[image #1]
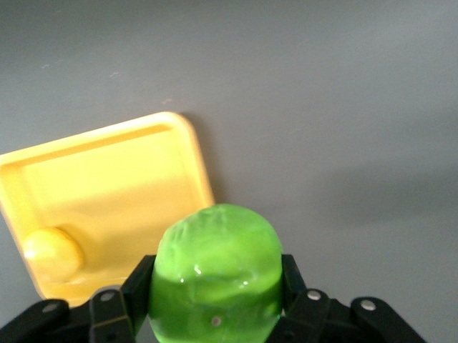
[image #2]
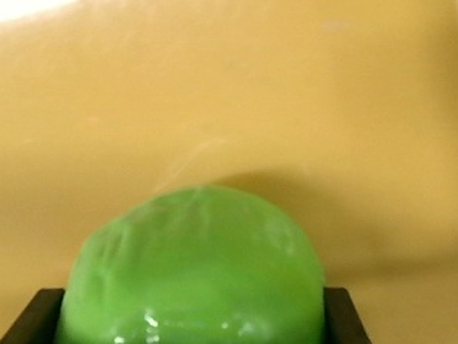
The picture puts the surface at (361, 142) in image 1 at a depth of 33 cm.
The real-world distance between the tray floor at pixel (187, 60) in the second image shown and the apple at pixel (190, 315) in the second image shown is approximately 8 cm.
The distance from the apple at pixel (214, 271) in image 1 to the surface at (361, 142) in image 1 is 27 cm.
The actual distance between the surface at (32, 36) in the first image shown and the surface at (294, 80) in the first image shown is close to 34 cm.
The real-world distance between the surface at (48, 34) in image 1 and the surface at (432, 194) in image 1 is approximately 52 cm.
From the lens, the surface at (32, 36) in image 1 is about 35 cm away.
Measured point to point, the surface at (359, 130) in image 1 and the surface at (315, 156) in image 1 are 6 cm apart.
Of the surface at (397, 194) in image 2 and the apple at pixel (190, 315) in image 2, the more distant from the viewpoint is the surface at (397, 194) in image 2.
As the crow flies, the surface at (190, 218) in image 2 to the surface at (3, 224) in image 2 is 9 cm.
